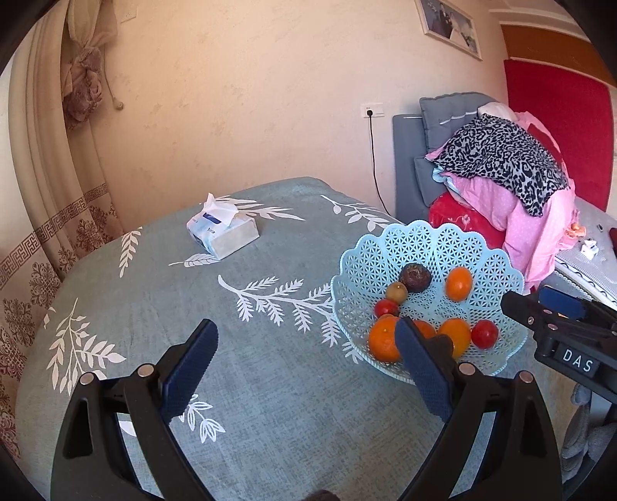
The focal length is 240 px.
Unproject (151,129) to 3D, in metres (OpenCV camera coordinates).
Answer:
(-0.718, -0.582, 0.816)

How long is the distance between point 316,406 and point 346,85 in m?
1.46

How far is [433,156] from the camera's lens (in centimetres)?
124.6

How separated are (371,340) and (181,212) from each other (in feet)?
1.74

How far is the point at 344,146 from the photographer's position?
4.208ft

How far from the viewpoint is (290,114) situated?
107.3 centimetres

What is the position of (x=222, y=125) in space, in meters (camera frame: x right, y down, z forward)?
(-0.399, -0.616, 0.963)

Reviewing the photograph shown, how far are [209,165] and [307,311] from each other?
1016mm

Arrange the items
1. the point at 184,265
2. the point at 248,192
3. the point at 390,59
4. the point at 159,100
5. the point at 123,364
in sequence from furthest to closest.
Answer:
the point at 390,59
the point at 159,100
the point at 248,192
the point at 184,265
the point at 123,364

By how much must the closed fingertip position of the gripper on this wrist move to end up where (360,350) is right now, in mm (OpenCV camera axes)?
(42, 39, 38)

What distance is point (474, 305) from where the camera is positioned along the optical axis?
224mm

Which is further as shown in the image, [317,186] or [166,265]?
[317,186]

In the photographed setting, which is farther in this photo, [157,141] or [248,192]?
[157,141]

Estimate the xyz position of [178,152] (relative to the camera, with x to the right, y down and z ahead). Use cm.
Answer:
(-60.2, -48.2, 93.0)

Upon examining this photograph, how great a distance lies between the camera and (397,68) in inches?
44.83

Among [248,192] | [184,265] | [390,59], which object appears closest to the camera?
[184,265]

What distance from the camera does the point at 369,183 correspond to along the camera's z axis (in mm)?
1477

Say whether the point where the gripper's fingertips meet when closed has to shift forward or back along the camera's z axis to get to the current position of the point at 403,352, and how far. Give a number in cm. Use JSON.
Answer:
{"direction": "back", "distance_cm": 3.4}

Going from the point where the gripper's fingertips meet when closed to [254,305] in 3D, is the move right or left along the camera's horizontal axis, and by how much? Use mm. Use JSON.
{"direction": "left", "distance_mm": 65}

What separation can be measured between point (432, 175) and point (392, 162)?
31.7 cm

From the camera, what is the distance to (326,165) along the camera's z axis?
1293 mm

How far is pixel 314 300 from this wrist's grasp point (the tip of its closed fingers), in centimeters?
16.2

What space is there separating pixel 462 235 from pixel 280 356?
0.26 m

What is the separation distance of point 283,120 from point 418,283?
1.12 m

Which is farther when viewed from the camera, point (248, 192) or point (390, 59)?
point (390, 59)

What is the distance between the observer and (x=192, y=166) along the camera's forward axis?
991 mm

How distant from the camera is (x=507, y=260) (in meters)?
0.20
